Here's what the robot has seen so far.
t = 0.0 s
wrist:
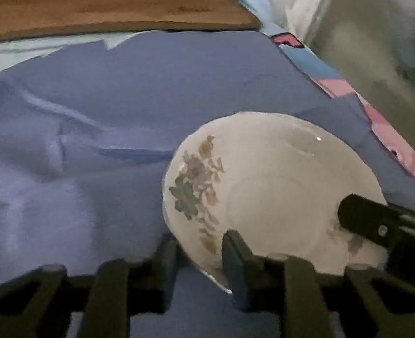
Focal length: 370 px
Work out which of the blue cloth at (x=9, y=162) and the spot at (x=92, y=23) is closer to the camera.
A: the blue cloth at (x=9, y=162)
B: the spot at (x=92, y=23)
A
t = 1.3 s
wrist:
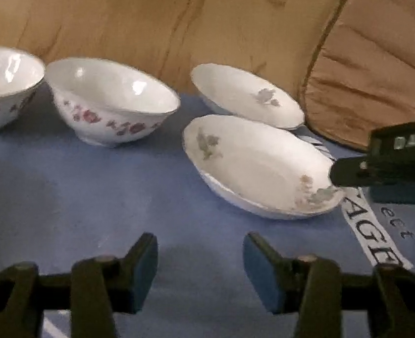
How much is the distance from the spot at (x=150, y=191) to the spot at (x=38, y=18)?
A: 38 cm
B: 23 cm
B
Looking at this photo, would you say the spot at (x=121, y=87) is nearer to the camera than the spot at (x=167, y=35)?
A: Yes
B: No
A
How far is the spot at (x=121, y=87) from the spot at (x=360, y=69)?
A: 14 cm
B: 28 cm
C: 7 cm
B
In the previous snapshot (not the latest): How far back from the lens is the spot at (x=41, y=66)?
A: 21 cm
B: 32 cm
A
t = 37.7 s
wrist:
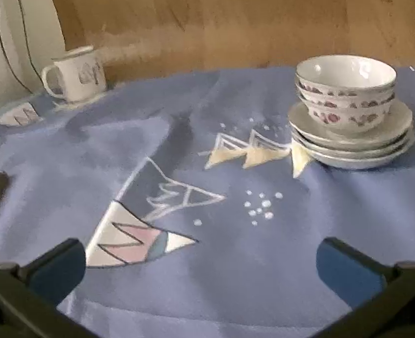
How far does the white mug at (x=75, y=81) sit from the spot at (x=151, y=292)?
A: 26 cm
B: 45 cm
B
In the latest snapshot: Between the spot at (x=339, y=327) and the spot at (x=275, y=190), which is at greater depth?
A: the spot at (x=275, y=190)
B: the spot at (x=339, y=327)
A
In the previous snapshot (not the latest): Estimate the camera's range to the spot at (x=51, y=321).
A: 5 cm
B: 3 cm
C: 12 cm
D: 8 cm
C
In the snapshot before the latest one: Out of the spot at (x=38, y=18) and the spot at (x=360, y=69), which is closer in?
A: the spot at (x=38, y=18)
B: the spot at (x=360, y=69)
A
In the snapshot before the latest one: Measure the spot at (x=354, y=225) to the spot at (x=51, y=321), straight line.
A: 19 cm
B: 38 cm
A
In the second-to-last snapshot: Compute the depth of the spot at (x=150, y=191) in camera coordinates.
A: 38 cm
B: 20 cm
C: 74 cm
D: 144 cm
B
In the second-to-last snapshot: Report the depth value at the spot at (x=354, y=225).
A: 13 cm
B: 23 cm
B
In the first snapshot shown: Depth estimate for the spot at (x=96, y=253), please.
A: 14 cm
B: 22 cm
A
